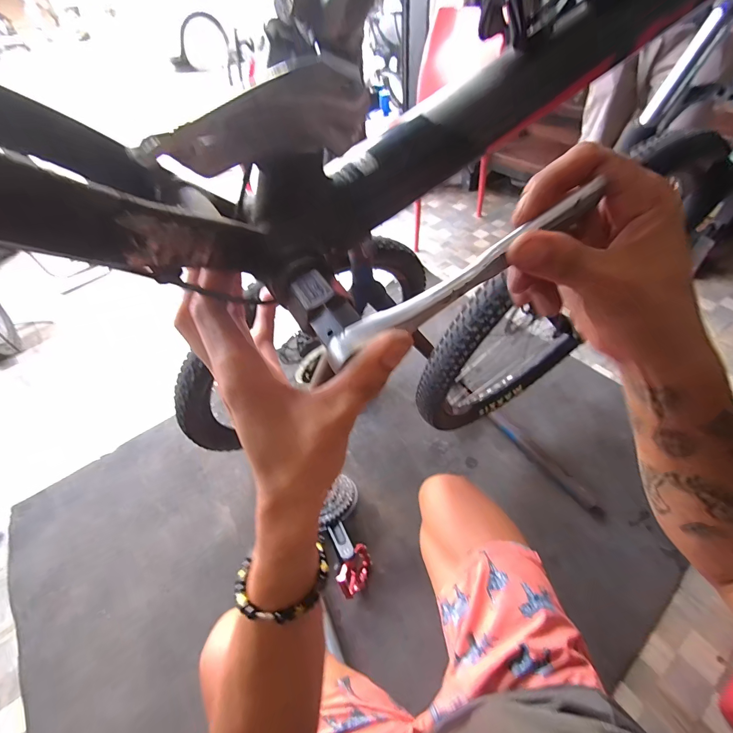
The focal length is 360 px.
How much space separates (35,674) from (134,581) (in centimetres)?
22.9

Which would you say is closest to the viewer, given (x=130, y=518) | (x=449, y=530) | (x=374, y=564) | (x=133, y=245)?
(x=133, y=245)

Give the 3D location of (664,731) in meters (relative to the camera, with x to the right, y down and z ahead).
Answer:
(0.554, 0.678, 0.667)

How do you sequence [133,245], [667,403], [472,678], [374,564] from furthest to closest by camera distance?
[374,564] > [472,678] > [667,403] > [133,245]

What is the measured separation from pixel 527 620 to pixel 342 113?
63.6 centimetres

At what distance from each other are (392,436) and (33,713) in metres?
1.01

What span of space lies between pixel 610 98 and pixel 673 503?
1400mm

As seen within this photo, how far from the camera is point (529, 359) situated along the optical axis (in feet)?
3.12

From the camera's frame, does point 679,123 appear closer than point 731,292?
Yes

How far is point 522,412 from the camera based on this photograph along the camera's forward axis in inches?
46.37

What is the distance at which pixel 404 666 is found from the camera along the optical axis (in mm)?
759

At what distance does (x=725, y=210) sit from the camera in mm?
1274

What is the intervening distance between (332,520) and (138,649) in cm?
53.9

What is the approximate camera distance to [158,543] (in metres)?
1.00

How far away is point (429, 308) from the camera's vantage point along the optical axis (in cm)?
19.6

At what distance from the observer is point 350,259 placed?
629 millimetres

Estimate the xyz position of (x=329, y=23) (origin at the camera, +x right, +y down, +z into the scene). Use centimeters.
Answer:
(-1.4, -13.0, 13.6)

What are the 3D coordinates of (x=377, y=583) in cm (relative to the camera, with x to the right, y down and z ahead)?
(2.7, 52.8, 87.4)

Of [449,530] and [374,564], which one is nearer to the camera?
[449,530]

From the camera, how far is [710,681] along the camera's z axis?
717 mm

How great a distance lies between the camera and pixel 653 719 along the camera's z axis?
68.3 centimetres

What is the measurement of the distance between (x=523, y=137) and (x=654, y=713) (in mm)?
2197

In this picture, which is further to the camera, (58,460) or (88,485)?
(58,460)
